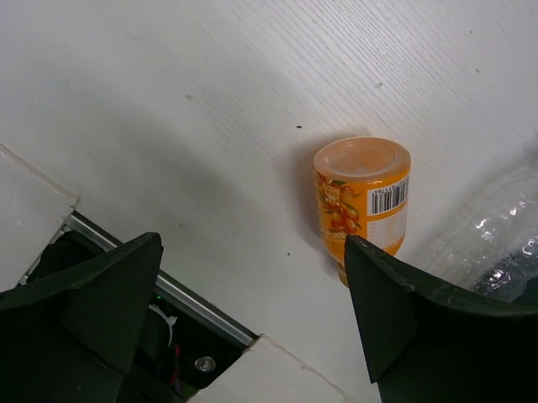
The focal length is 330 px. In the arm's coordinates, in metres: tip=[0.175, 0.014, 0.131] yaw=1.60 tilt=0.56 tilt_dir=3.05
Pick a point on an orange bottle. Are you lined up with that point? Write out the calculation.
Orange bottle: at (361, 172)
Where the gripper would land: (245, 175)
Error right in the picture ≈ 0.072 m
Error up in the picture ≈ 0.017 m
Picture right, in the arm's axes = (cos(yaw), sin(yaw)) = (cos(1.60), sin(1.60)) = (-0.029, 1.000)
Picture up, in the arm's axes = (-sin(yaw), cos(yaw)) = (-1.000, -0.029)
Move = error right × picture right + error up × picture up = 0.072 × (-0.029, 1.000) + 0.017 × (-1.000, -0.029) = (-0.019, 0.072) m
New position = tip + move = (0.175, 0.014) + (-0.019, 0.072) = (0.156, 0.086) m
Distance to move = √((-0.019)² + 0.072²) = 0.074 m
Lined up (within 0.02 m)? 0.074 ≥ 0.02, so no
